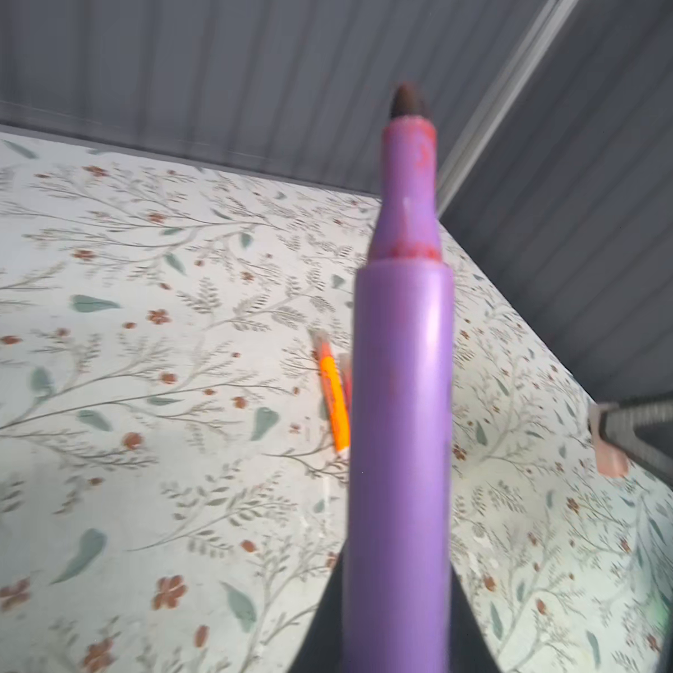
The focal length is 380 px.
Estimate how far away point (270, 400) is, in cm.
32.8
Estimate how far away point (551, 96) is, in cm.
70.2
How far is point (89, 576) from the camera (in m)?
0.202
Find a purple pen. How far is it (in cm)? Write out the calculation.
Position in the image: (401, 408)
Edge pixels: (351, 378), (451, 379)
Span in the image = sqrt((451 - 351)**2 + (379 - 378)**2) = 100 px
True span ~ 1.4 cm
Distance = focal length * true span / span in the image = 380 * 1.4 / 100 = 5.3 cm
